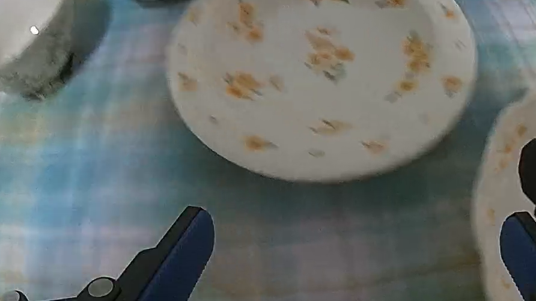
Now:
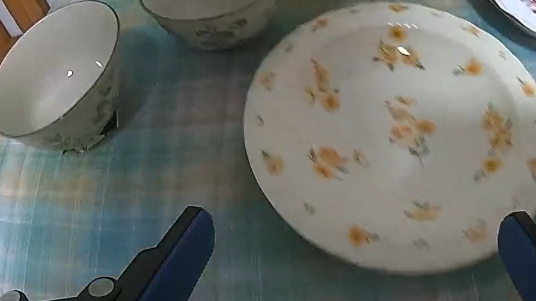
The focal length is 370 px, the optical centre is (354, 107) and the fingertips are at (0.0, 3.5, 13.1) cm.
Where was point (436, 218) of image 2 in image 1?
[341, 133]
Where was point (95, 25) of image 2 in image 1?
out of view
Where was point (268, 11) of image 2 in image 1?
out of view
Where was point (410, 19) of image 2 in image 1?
out of view
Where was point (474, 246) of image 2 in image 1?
[374, 157]
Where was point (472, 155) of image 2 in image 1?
[388, 78]
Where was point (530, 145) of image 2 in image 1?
[448, 65]
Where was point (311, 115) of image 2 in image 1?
[233, 46]
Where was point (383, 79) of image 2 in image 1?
[307, 13]
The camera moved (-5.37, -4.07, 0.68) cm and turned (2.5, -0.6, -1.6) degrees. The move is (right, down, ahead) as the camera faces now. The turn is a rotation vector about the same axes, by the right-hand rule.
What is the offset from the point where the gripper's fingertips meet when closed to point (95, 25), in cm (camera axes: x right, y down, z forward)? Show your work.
In image 1: out of view, so can't triangulate
Depth by eye ≈ 22.7 cm
Right of the camera ≈ -19.8 cm
Down from the camera ≈ -6.2 cm
Offset = (right, down, depth) − fingertips = (-19.8, -6.2, 22.7) − (0.0, 3.5, 13.1) = (-19.8, -9.7, 9.6) cm
Is that point where the fingertips would close? no
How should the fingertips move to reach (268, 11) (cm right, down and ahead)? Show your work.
In image 1: out of view, so can't triangulate
Depth by eye ≈ 25.7 cm
Right of the camera ≈ -6.2 cm
Down from the camera ≈ -7.0 cm
Offset = (right, down, depth) − fingertips = (-6.2, -7.0, 25.7) − (0.0, 3.5, 13.1) = (-6.2, -10.5, 12.6) cm
Is that point where the fingertips would close? no
